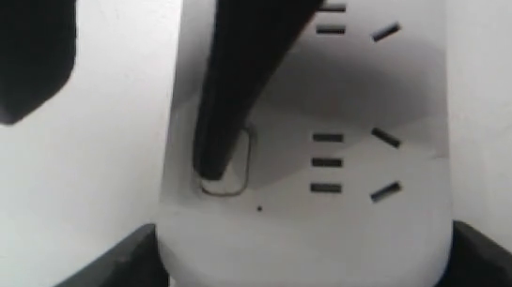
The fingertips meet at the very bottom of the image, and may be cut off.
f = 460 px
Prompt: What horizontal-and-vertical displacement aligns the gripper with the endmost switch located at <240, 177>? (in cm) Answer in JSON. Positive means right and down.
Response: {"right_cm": -1.5, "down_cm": -3.0}

